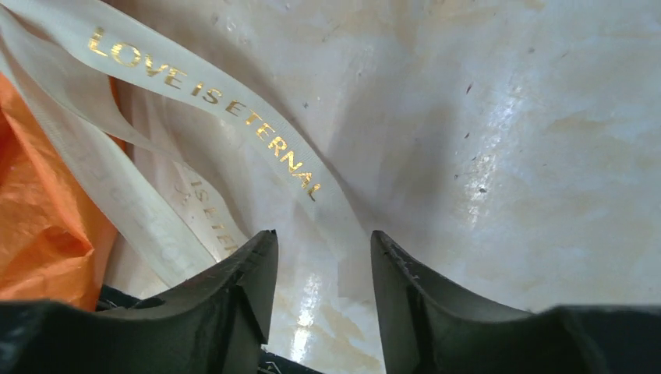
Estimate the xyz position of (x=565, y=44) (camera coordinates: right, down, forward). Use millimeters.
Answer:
(85, -52, 120)

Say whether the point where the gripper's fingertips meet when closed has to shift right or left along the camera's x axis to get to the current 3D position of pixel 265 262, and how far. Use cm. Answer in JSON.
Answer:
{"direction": "left", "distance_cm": 1.9}

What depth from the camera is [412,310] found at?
7.5 cm

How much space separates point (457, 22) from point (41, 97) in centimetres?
16.2

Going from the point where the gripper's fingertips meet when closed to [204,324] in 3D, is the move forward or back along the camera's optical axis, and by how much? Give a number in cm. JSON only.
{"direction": "back", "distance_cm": 8.7}

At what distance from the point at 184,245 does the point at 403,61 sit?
0.413 feet

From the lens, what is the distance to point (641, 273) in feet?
0.461

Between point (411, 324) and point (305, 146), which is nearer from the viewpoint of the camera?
point (411, 324)

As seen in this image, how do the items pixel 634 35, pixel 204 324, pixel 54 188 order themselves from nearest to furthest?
pixel 204 324 < pixel 634 35 < pixel 54 188

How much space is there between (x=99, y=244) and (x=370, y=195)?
139 mm

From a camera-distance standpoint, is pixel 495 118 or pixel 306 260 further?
pixel 306 260

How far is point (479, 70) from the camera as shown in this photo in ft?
0.427

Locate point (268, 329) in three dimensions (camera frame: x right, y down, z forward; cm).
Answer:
(-2.3, 5.2, 12.5)

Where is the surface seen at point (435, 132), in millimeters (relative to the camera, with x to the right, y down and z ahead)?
(44, -24, 142)

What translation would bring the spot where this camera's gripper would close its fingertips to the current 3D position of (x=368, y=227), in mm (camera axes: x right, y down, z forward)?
(22, -2, 17)

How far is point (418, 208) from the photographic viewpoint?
6.15 inches

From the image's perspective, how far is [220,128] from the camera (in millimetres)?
168

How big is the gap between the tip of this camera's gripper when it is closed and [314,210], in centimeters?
2.4

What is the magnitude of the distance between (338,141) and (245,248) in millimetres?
67

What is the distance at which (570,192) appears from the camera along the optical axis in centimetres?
13.7

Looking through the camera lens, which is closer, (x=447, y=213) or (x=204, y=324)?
(x=204, y=324)

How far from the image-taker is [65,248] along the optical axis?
0.164 meters

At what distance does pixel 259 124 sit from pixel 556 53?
0.122 m

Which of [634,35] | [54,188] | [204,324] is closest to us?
[204,324]

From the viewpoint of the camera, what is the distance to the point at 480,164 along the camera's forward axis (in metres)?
0.142

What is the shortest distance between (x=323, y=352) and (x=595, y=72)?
192 mm

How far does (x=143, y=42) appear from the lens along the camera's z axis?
0.432ft
